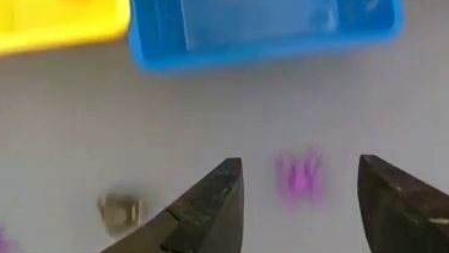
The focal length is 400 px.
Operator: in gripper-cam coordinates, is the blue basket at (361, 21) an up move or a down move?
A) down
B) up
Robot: B) up
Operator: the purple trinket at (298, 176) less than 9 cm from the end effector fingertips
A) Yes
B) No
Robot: B) No
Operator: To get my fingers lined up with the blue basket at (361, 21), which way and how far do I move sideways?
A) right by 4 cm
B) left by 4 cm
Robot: A) right by 4 cm
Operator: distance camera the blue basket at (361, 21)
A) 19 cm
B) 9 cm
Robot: A) 19 cm
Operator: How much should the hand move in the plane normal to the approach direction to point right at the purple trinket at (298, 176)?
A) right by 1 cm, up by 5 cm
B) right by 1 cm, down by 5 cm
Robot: B) right by 1 cm, down by 5 cm
